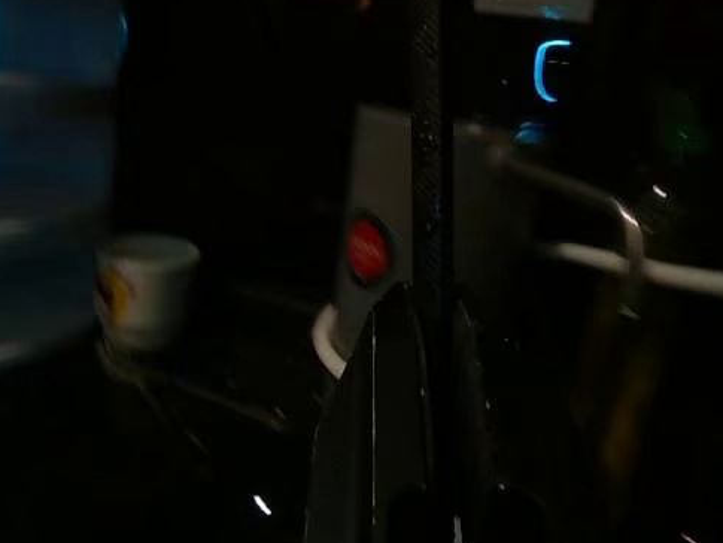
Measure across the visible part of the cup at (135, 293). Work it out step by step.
True span: about 7.0 cm
Edge pixels: (99, 293), (188, 293)
Span in the image = 188 - 99 = 89 px
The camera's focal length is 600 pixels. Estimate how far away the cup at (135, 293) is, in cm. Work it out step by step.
Distance = focal length * true span / span in the image = 600 * 7.0 / 89 = 47.2 cm
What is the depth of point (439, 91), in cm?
9.7
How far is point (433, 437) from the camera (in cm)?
7.1
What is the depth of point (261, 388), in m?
0.446
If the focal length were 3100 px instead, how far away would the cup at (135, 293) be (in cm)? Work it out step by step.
Distance = focal length * true span / span in the image = 3100 * 7.0 / 89 = 243.8 cm
